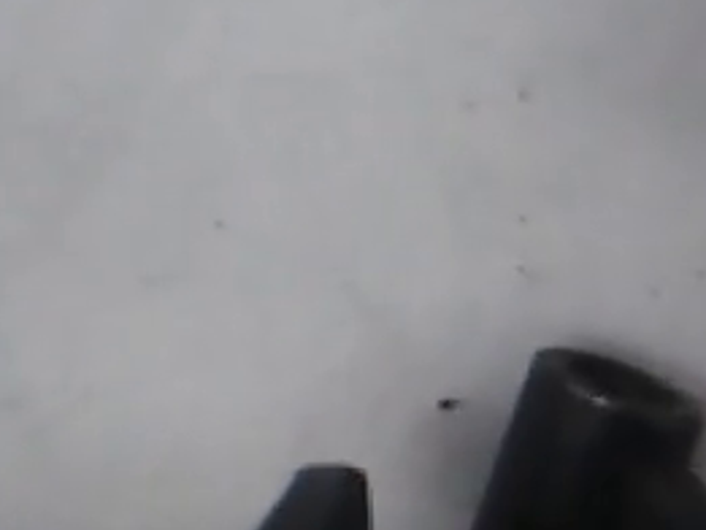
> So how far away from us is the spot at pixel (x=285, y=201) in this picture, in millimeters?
140 millimeters
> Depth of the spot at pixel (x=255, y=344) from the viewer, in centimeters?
14.3 centimeters
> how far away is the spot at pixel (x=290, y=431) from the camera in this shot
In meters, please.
0.143 meters
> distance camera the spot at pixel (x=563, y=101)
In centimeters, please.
13.4 centimeters
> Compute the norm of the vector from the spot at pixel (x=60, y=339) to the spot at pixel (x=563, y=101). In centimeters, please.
5.9 centimeters
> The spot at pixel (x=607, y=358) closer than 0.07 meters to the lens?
No
